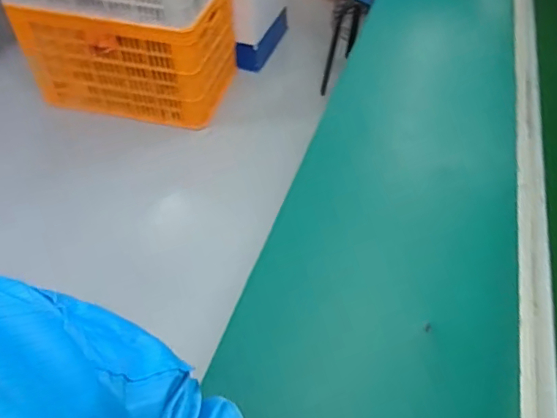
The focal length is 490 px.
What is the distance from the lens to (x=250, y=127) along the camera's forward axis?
1.90m

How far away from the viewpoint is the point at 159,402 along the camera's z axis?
348 mm

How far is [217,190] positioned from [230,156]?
0.14m

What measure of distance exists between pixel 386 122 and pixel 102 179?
1.57m

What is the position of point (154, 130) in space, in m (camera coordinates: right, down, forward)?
(-0.458, -0.294, 1.889)

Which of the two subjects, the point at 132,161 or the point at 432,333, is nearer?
the point at 432,333

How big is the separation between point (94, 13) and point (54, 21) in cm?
16.2

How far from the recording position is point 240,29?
80.27 inches

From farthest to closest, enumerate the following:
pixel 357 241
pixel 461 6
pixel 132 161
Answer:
pixel 132 161 → pixel 461 6 → pixel 357 241

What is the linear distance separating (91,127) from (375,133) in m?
1.53

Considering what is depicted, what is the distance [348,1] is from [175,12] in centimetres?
62.2

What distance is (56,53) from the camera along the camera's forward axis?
1.75 meters

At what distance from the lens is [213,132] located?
1.90 metres

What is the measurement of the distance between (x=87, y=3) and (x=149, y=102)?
14.33 inches

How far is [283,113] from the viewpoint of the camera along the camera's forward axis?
2.13m

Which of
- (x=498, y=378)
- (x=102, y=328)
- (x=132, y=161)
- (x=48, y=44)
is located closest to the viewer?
(x=102, y=328)

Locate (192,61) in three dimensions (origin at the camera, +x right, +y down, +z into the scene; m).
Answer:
(-0.281, -0.491, 1.668)

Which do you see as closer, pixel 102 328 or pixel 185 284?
pixel 102 328

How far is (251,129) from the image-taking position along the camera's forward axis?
1901mm

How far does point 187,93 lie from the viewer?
174.8cm

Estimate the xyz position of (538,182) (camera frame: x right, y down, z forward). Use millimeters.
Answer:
(360, -37, 654)

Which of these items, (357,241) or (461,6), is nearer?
(357,241)

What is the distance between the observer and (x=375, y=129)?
70.9 cm
